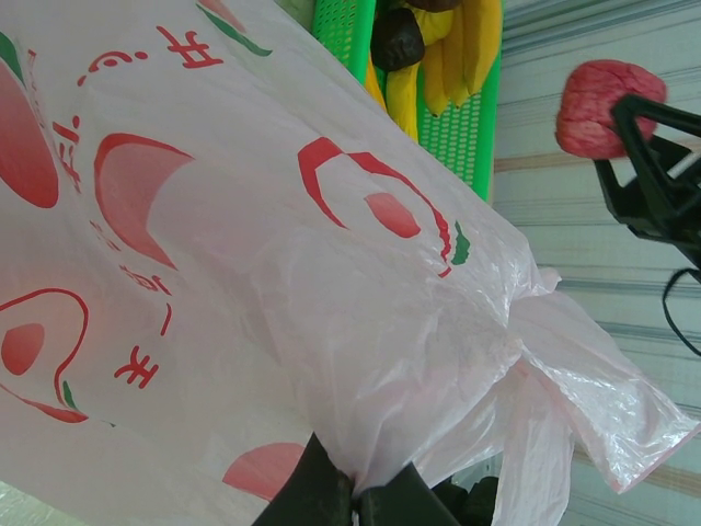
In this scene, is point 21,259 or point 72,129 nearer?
point 72,129

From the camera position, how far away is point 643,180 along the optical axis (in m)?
0.27

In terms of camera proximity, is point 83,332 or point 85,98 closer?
point 85,98

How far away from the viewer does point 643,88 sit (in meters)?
0.27

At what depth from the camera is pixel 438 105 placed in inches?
20.78

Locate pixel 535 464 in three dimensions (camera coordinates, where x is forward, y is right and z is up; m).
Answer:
(0.128, 0.057, -0.062)

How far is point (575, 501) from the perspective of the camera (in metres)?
0.76

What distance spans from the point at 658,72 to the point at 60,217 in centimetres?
85.9

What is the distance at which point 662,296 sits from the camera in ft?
2.23

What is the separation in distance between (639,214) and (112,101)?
0.33 metres

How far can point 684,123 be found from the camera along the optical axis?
0.26 metres

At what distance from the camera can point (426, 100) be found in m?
0.53

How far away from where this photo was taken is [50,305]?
130 millimetres

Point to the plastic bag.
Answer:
(330, 318)

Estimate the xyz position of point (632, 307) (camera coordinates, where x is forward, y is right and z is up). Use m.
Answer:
(0.705, 0.478, -0.079)

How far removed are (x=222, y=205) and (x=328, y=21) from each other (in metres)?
0.35

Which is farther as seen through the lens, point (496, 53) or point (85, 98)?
point (496, 53)

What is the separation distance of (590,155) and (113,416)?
1.050 ft
